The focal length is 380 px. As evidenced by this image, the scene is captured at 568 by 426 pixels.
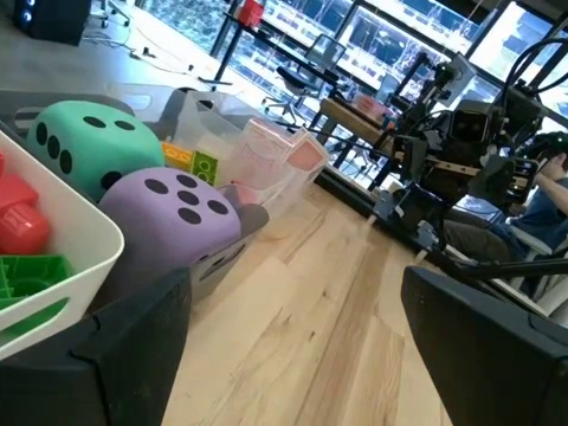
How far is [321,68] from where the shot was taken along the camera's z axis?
4634 millimetres

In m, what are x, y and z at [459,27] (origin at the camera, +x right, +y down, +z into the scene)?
(1.980, -2.093, 4.396)

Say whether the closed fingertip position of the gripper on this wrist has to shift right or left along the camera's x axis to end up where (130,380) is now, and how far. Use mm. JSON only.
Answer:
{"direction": "left", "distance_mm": 33}

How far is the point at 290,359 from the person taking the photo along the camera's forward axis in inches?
12.39

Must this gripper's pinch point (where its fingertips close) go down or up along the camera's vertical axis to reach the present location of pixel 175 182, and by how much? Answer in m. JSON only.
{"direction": "up", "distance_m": 0.042}

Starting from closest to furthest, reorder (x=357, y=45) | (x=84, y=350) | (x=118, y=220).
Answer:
(x=84, y=350), (x=118, y=220), (x=357, y=45)

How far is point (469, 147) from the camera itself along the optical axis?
1.729 ft

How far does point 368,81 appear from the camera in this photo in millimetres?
4609

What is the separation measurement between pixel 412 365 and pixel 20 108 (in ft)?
1.403

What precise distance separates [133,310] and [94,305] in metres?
0.202

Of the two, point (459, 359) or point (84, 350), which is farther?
point (459, 359)

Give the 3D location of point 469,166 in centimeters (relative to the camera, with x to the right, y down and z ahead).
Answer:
(25.1, -6.3, 52.9)

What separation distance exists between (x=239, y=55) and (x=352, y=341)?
4.967 metres

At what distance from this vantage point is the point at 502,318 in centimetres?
7.4

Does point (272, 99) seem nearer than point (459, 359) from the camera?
No

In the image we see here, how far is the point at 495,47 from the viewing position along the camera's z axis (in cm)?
441.3

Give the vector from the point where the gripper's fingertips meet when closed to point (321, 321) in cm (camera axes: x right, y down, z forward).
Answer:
(3.1, 8.7, 27.1)

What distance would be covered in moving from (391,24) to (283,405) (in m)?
4.877

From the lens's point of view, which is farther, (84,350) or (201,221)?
(201,221)

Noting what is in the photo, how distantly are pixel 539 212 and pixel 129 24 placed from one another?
476.5cm

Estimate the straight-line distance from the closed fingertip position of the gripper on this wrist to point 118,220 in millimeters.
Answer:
168

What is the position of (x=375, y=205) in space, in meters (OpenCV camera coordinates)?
(0.176, -0.015, 0.748)

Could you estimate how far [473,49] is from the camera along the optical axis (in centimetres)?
441.1

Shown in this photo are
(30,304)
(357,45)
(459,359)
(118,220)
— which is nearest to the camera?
(459,359)

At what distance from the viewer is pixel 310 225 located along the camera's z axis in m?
0.561

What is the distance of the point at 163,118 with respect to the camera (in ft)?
1.616

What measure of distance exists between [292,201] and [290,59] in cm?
451.3
